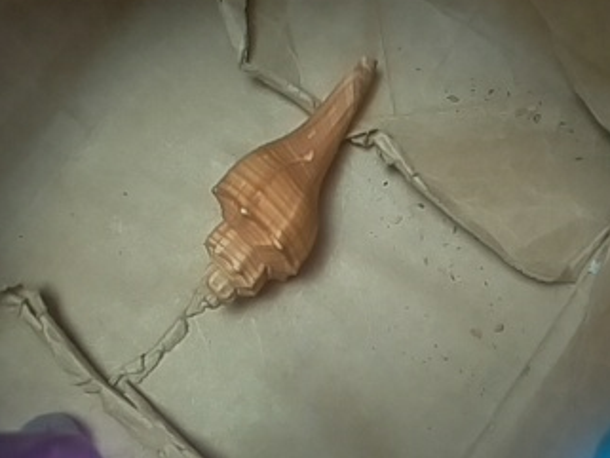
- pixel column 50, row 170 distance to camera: 0.204 meters
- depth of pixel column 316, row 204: 0.182 meters
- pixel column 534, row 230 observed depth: 0.184 meters
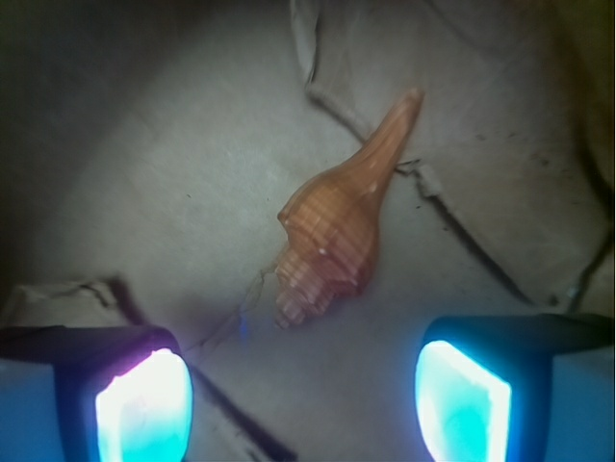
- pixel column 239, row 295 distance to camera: 0.111 meters
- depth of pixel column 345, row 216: 0.089 meters
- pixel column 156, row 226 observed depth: 0.114 meters
